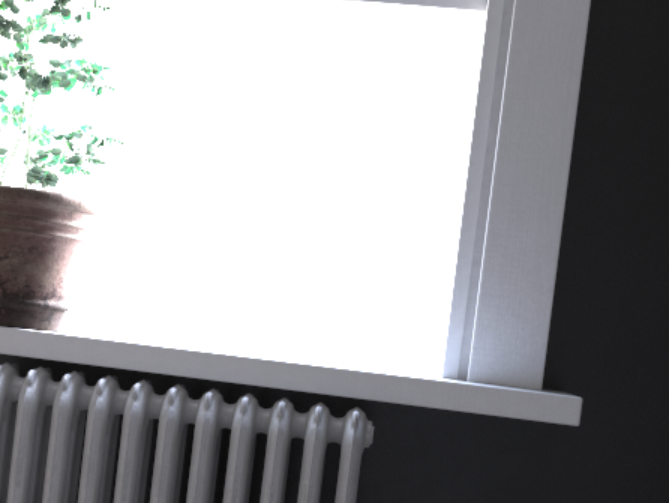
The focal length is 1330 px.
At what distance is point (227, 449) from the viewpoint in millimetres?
3473

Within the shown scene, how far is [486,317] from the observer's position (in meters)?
3.33

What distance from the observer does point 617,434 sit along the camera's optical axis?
11.3ft

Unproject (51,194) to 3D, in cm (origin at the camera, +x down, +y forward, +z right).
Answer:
(-14, 320, -69)

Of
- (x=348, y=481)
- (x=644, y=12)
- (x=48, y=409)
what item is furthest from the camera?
(x=644, y=12)

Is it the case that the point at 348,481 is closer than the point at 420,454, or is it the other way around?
the point at 348,481

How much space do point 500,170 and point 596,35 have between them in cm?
45

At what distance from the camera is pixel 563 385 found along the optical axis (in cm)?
346

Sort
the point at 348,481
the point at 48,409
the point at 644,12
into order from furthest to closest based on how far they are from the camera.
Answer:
the point at 644,12 > the point at 48,409 > the point at 348,481

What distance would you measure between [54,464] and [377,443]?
33.7 inches

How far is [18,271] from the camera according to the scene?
3.21m

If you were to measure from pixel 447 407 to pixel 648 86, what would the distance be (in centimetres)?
99

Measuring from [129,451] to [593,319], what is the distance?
1225 mm

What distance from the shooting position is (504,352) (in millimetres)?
3328

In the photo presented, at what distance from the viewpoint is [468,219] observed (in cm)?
338

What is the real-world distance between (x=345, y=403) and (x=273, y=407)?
14.1 inches

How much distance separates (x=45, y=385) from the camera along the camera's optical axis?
3.19 meters

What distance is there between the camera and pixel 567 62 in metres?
3.36

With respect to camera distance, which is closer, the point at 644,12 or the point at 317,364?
the point at 317,364

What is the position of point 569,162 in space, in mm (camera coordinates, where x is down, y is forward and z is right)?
(-211, 3351, 563)

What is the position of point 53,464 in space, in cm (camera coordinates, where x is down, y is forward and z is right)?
(51, 309, -67)

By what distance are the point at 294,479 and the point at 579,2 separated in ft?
4.53
